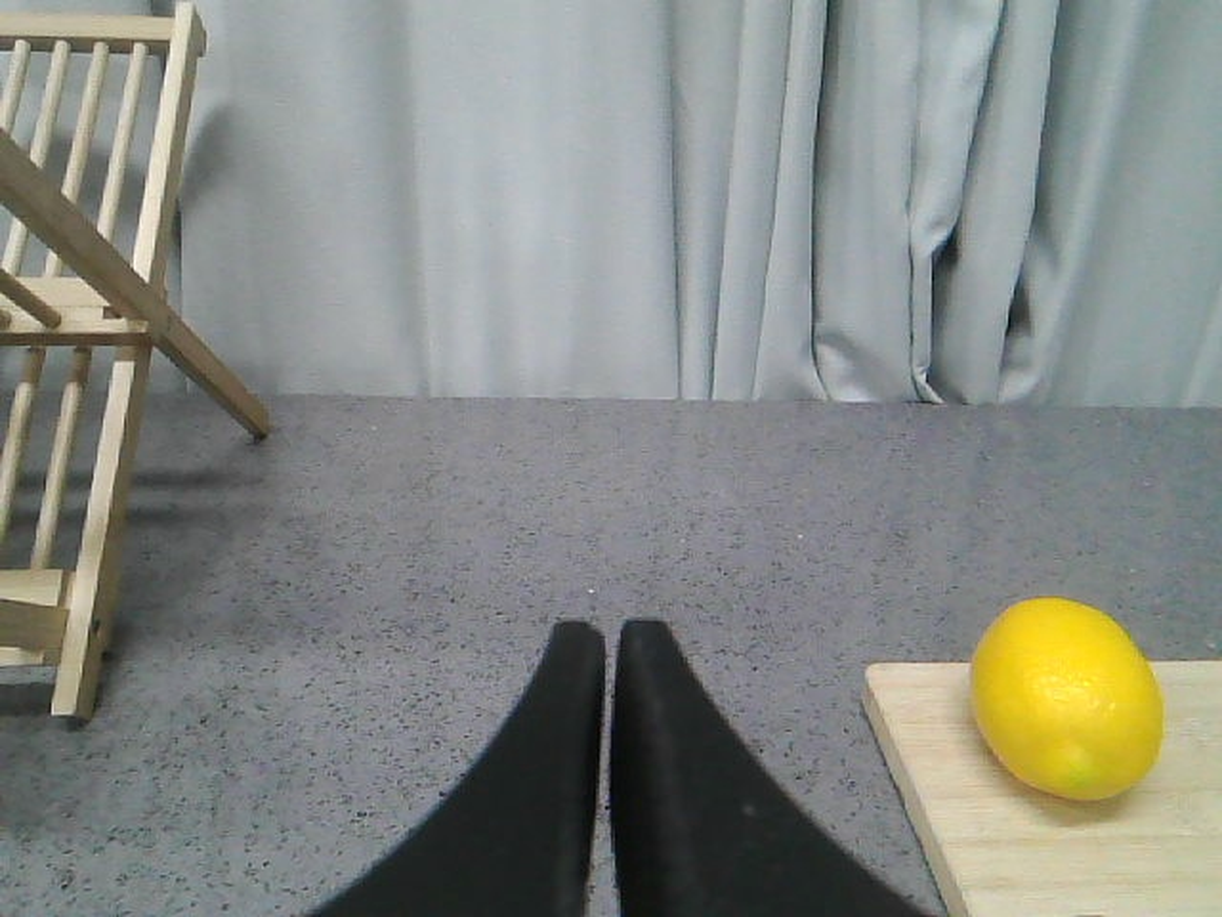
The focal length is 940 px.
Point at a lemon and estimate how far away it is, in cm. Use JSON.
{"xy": [1068, 696], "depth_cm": 34.4}
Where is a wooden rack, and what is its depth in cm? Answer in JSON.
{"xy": [84, 365], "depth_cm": 47.5}
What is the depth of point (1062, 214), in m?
0.68
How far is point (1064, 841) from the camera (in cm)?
34.9
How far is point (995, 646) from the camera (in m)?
0.37
